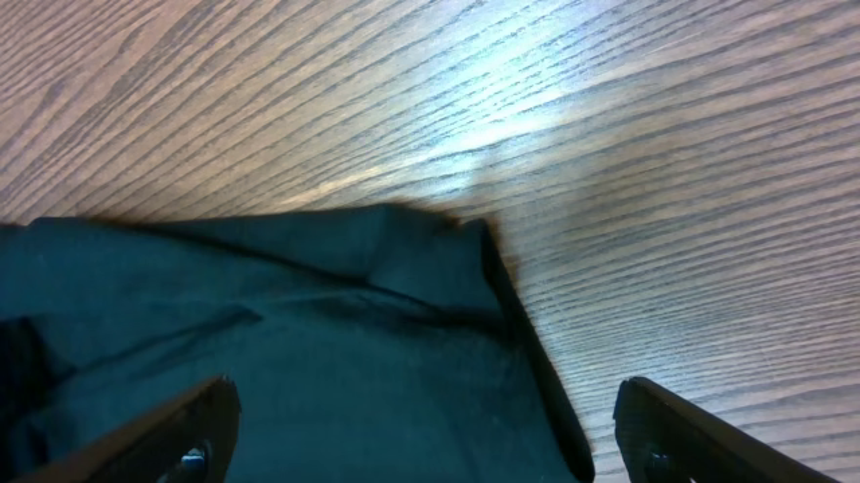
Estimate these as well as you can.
gripper approach offset of the dark cloth @ (x=347, y=307): 14 cm
the dark cloth @ (x=347, y=307) L-R distance from jaws: left 5 cm
